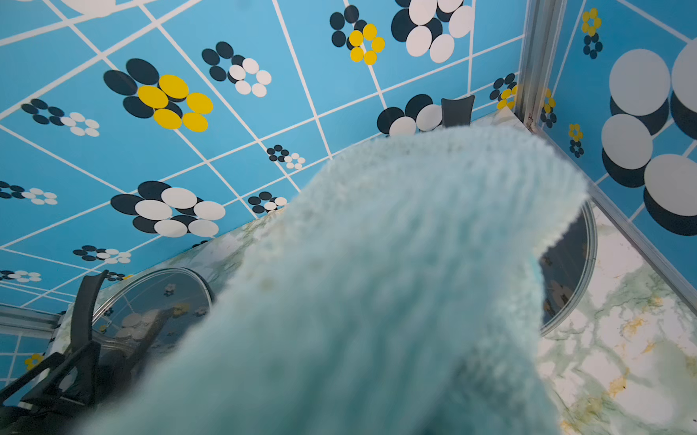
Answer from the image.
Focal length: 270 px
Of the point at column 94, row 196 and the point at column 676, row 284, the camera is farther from the point at column 94, row 196.
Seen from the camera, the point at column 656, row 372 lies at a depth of 272 millimeters.
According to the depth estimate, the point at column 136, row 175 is 494 millimeters from the camera.
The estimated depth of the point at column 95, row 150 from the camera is 449 millimeters.
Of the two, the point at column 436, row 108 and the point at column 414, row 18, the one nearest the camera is the point at column 414, row 18.
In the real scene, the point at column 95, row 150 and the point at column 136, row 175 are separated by 59 millimeters, point to point.
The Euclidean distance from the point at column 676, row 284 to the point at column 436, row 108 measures 440 millimeters.
